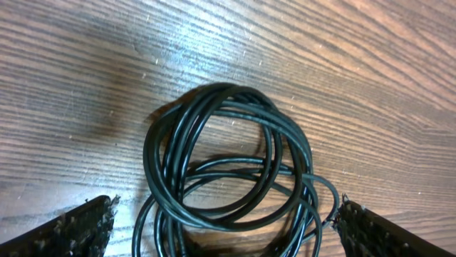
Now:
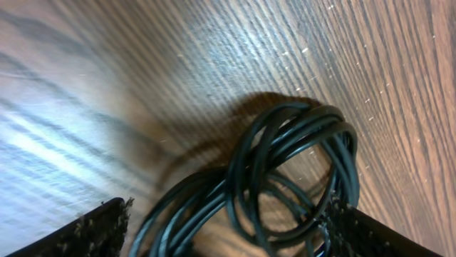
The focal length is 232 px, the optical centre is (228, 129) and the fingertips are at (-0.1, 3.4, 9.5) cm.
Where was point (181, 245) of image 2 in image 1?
[184, 254]
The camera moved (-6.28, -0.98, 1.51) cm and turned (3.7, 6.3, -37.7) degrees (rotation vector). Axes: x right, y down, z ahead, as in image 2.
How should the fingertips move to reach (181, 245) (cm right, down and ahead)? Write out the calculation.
In image 1: (184, 254)
Lens distortion: small
Without the rotation = (184, 254) rotated by (-3.7, -6.3, 37.7) degrees = (78, 213)
Parallax in x = 78 − 181 = -103 px
Pixels from centre = 78 − 228 = -150 px
Depth = (focal length × move right − pixels from centre × move ahead) ÷ parallax = (232 × (-6.28) − (-150) × 1.51) ÷ (-103) = (-1456.96 − (-226.5)) ÷ (-103) = -1230.46 ÷ (-103) = 11.9 cm
Right of the camera = (x − centre x) × depth ÷ focal length = (181 − 228) × 11.9 ÷ 232 = -2.4 cm
Down from the camera = (y − centre y) × depth ÷ focal length = (245 − 129) × 11.9 ÷ 232 = 6.0 cm
From the fingertips = (right, down, depth) − fingertips = (-2.4, 6.0, 11.9) − (-0.1, 3.4, 9.5) = (-2.3, 2.6, 2.4) cm
Would the fingertips close on that exact spot? no
